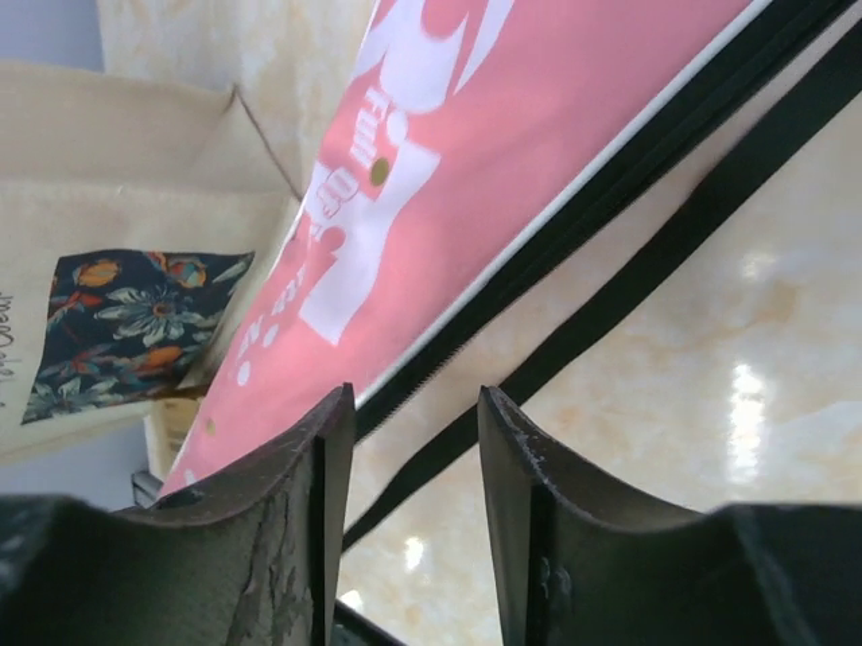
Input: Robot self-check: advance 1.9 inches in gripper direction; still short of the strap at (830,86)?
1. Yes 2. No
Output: 1. Yes
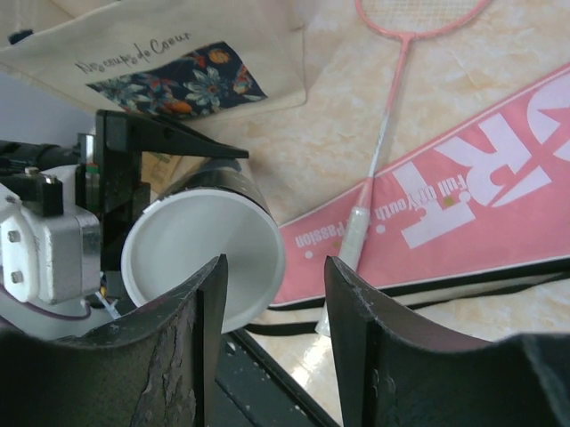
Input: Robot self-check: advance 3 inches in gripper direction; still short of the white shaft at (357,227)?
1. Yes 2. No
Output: 1. Yes
